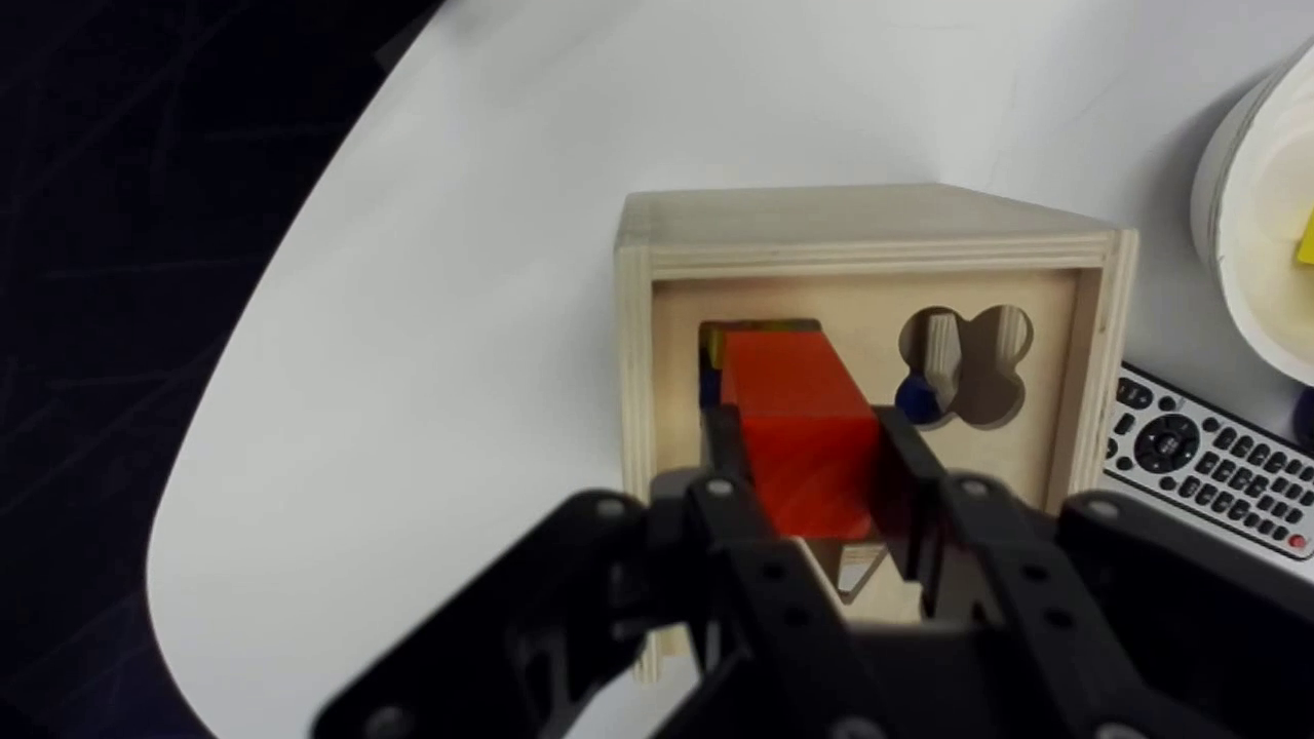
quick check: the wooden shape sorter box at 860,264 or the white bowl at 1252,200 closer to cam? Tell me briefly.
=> The wooden shape sorter box is nearer the lens.
